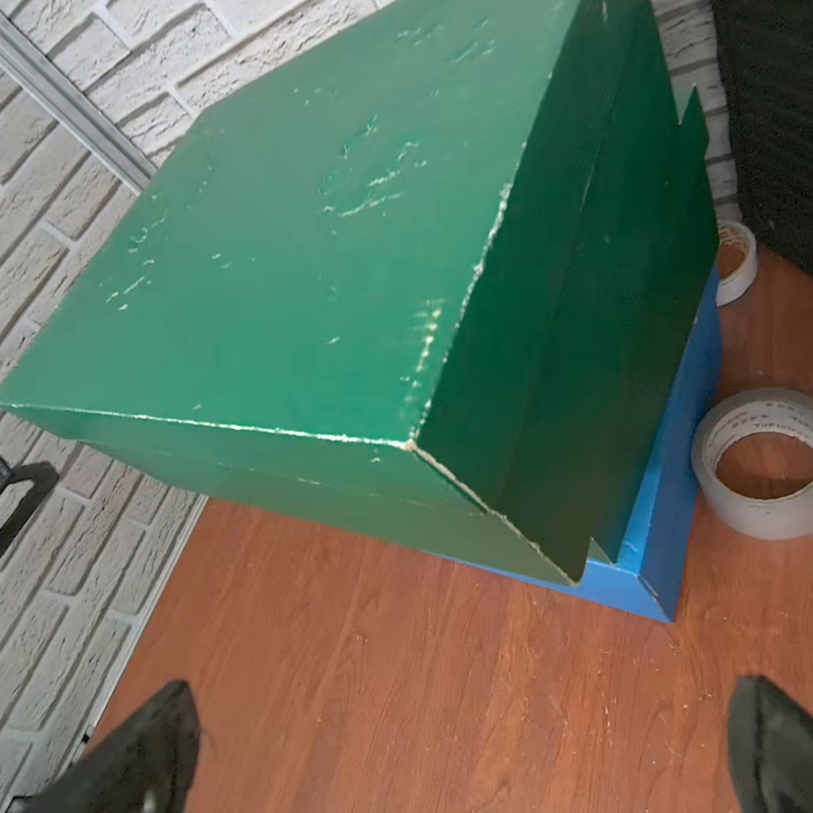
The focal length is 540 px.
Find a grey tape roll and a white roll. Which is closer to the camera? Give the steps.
Grey tape roll: at (767, 408), depth ≈ 41.6 cm
White roll: at (735, 233), depth ≈ 52.8 cm
Comparison: 41.6 < 52.8
Answer: grey tape roll
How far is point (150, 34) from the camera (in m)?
0.62
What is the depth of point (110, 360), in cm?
26.0
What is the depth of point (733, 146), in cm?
45.1
